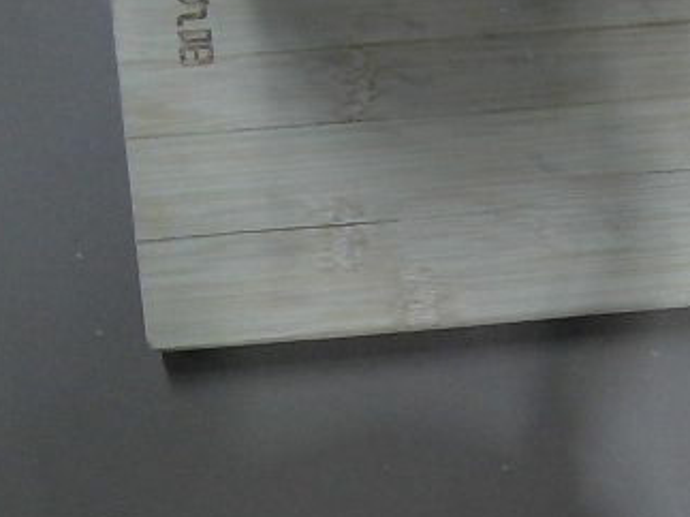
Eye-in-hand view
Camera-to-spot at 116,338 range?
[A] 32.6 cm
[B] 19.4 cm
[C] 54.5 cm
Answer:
A
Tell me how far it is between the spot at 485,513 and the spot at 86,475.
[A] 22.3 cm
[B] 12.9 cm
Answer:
B
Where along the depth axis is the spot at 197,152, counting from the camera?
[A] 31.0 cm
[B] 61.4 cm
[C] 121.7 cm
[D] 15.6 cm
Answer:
A
